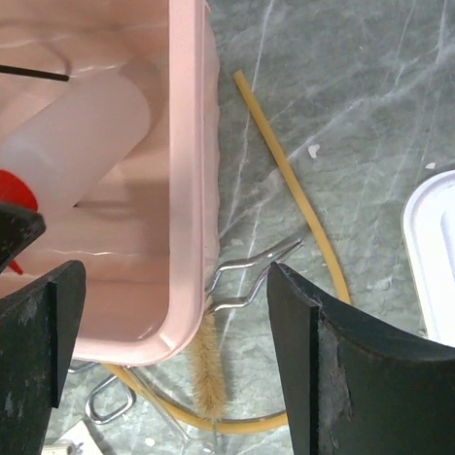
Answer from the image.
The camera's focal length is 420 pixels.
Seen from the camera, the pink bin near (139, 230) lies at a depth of 0.342 m.
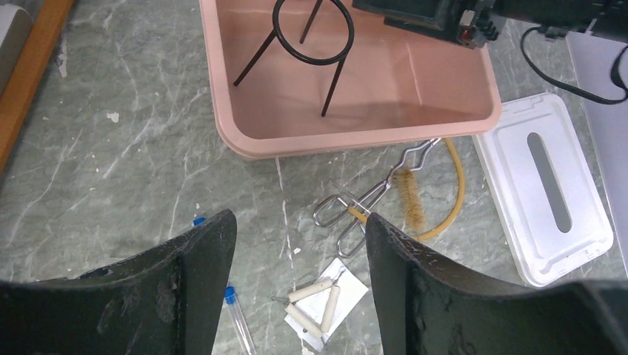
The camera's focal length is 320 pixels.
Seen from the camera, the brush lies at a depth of 0.434 m.
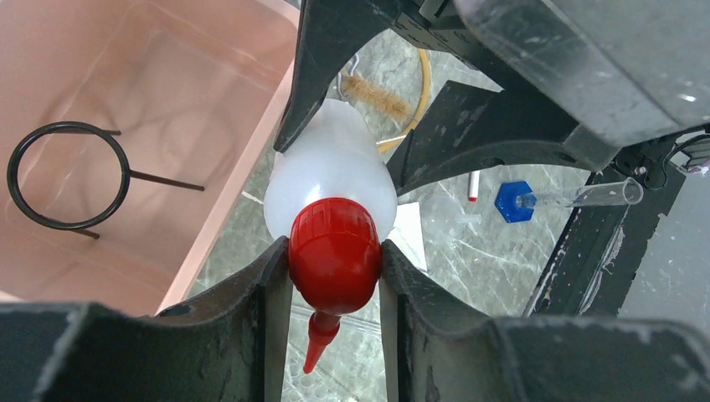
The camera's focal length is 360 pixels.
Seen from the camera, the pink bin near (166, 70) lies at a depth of 0.397 m.
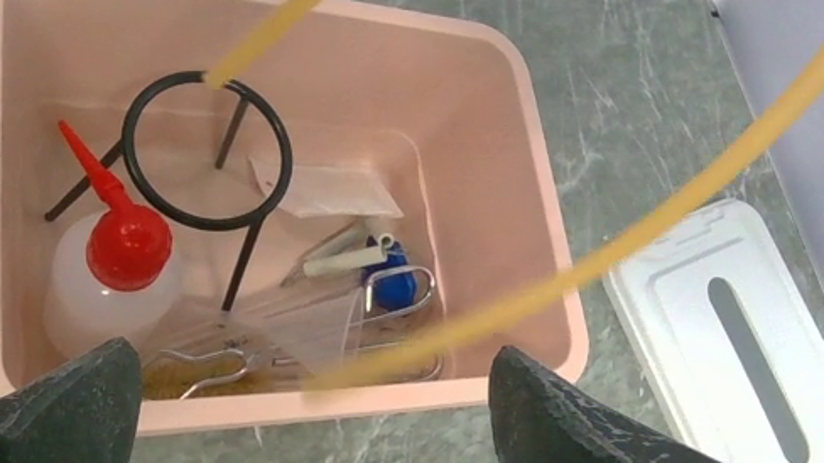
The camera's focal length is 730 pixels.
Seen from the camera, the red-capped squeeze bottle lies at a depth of 0.319 m.
